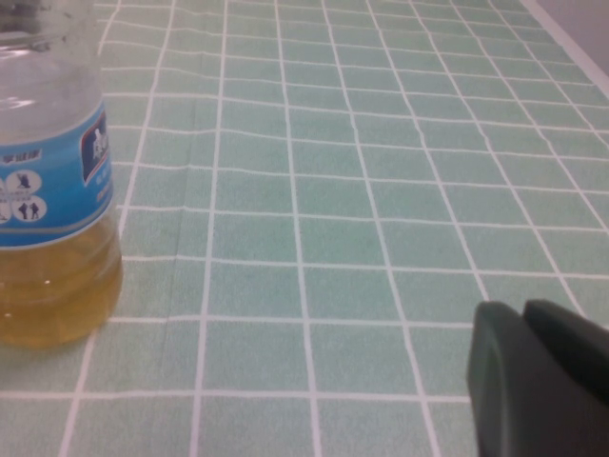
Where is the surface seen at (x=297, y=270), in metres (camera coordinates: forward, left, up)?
(0.342, 0.003, -0.018)

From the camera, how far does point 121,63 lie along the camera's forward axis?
510 millimetres

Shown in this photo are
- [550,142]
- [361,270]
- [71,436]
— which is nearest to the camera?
[71,436]

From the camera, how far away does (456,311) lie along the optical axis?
1.093 ft

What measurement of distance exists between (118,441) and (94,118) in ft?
0.442

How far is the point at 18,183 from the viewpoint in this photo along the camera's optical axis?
0.692 ft

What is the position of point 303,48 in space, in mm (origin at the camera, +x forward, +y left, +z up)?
(589, 0, 196)

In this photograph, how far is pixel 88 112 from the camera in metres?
0.222

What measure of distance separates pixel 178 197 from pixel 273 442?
0.600 ft

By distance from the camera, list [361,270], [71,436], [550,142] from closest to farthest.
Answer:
[71,436] < [361,270] < [550,142]

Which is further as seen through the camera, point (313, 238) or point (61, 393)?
point (313, 238)

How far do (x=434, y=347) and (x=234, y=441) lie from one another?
119mm

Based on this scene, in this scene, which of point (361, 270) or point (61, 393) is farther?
point (361, 270)

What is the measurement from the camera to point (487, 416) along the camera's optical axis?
0.258 ft

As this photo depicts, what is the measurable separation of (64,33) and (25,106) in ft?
0.105

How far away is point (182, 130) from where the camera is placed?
0.441m

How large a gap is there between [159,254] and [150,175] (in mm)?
80

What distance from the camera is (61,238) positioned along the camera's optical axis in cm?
23.8

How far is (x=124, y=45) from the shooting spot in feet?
1.766

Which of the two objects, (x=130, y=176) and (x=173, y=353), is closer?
(x=173, y=353)

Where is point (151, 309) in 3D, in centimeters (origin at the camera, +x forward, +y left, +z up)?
(30.4, 7.9, -3.6)

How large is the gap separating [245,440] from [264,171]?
0.210 metres

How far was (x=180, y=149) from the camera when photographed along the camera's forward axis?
421mm
